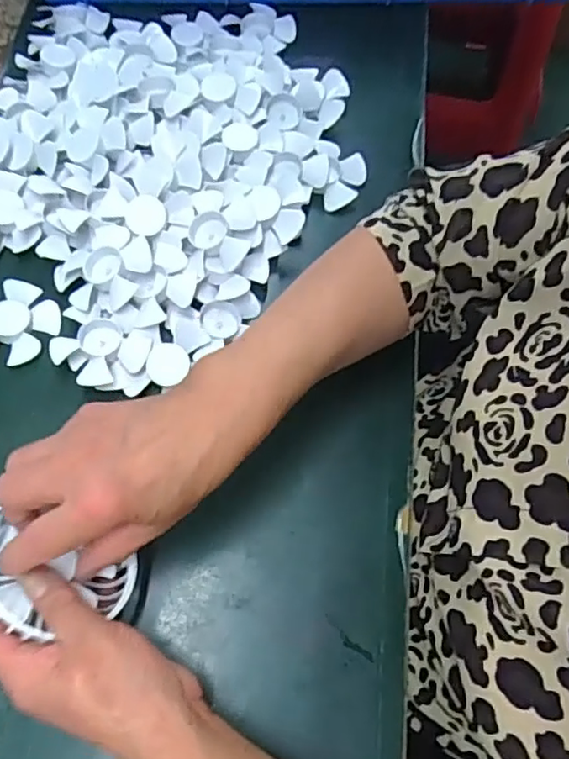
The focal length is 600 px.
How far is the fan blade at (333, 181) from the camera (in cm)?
51.6
